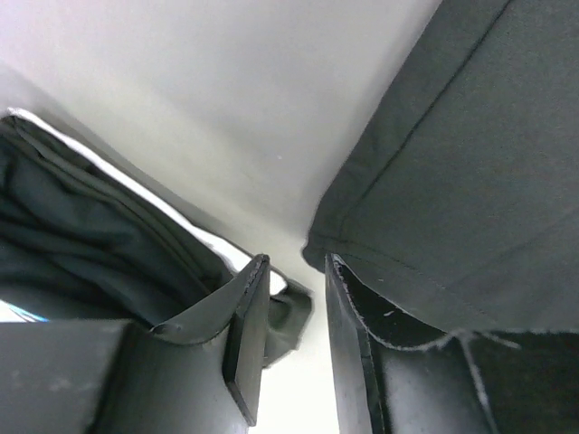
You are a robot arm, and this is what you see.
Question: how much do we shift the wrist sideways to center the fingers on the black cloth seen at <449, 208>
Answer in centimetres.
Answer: 5.6 centimetres right

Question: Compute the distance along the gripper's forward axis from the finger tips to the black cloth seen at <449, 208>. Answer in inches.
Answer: 0.2 inches

